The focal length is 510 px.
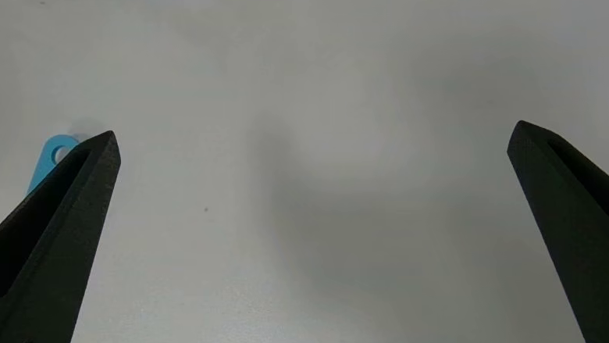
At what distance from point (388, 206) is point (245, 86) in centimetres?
8.6

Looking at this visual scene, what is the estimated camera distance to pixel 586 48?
231mm

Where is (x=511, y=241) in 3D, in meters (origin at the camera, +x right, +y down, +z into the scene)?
(0.086, 0.029, 0.219)

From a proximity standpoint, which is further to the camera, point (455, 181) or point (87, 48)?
point (87, 48)

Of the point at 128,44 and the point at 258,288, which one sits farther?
the point at 128,44

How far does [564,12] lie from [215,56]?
16.2 cm

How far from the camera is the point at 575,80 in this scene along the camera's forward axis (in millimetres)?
229

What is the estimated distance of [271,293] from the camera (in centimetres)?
22.2

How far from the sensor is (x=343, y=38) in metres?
0.24

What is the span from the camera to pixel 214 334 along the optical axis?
220mm

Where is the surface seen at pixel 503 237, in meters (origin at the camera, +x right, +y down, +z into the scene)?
(0.084, 0.028, 0.219)

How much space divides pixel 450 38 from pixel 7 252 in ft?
0.68

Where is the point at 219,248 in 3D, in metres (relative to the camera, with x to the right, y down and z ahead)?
(-0.039, 0.034, 0.227)

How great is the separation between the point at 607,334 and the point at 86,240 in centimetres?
9.8

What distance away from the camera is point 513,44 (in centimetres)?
23.4

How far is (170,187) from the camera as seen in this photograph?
23.3cm

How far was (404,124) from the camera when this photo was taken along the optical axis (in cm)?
23.1

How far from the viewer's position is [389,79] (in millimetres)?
235

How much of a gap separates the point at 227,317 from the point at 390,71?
132mm

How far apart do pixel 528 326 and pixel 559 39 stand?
0.413 feet
